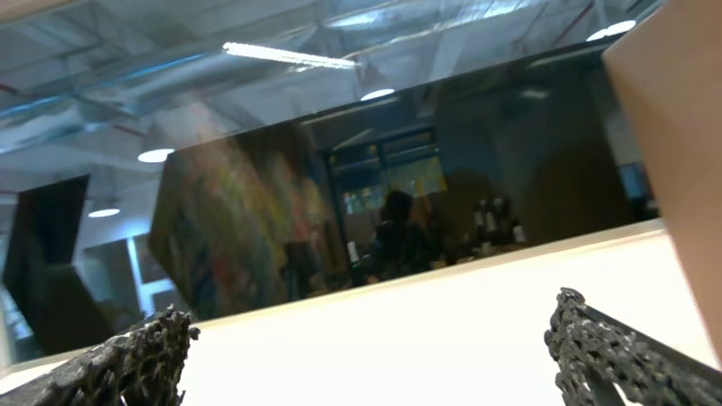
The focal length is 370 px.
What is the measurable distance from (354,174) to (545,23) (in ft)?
2.328

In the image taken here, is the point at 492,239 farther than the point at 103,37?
No

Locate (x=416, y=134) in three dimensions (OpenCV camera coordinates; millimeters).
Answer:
(168, -189, 1042)

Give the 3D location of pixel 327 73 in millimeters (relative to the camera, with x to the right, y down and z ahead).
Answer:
(-89, -379, 1088)

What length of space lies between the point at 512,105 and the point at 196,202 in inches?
36.78

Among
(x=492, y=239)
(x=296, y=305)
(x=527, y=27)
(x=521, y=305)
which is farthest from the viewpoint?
(x=527, y=27)

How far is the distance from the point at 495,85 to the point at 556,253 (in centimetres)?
49.8

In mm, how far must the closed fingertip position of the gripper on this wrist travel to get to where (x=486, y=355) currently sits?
737

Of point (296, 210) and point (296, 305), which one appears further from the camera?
point (296, 210)

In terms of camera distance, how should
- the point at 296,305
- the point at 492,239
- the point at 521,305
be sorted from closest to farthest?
the point at 521,305
the point at 296,305
the point at 492,239

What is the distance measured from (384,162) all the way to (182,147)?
0.594 m

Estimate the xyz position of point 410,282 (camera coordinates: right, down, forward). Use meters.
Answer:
(0.120, 0.186, 0.837)

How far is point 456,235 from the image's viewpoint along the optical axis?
0.993 metres

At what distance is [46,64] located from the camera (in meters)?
1.109

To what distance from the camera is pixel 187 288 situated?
1.010 m

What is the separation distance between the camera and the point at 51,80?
3.618ft

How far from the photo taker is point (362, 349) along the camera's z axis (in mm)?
781

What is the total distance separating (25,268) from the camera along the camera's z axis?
3.334 ft

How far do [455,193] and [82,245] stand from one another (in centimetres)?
105.7

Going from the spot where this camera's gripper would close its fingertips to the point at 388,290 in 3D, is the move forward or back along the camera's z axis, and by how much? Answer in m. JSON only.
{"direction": "forward", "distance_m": 0.737}

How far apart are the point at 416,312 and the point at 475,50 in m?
0.766

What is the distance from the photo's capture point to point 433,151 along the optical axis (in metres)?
1.029

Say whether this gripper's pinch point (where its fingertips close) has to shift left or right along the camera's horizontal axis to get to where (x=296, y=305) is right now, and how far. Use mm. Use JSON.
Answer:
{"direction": "left", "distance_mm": 145}

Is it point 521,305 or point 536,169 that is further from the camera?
point 536,169

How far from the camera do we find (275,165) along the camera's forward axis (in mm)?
1058

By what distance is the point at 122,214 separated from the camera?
41.02 inches

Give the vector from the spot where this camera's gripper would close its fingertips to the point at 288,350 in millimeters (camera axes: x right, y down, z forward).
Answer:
(-155, 298, 720)
